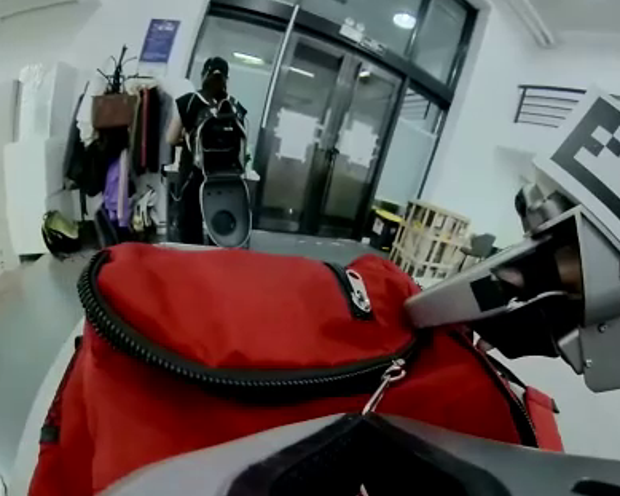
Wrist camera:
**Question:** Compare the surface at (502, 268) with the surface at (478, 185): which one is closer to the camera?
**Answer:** the surface at (502, 268)

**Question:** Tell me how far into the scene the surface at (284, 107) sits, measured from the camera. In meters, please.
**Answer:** It's 2.74 m away.

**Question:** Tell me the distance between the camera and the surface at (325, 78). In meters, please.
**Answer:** 2.73 m or so.

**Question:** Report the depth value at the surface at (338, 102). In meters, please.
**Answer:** I'd estimate 2.89 m.

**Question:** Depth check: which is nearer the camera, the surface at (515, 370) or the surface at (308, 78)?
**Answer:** The surface at (515, 370) sits closer.

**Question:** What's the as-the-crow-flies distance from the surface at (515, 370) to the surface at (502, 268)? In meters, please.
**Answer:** 0.32 m or so.

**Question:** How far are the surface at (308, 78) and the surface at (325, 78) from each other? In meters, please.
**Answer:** They're about 0.21 m apart.

